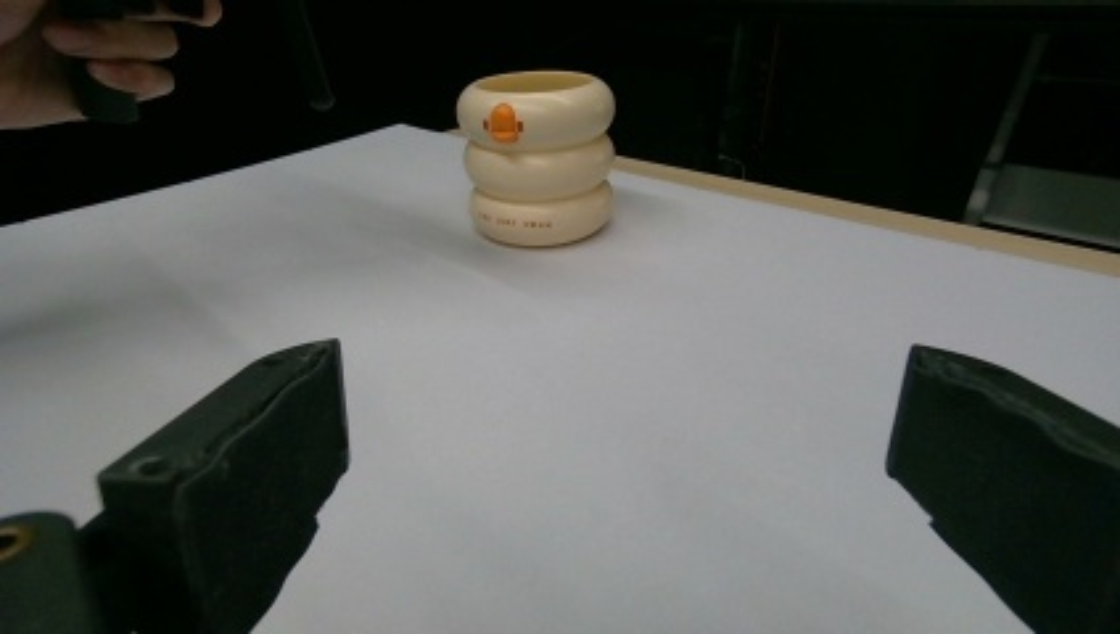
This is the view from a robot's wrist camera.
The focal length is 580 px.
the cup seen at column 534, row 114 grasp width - 0.098 metres.
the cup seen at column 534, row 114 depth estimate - 0.337 metres.
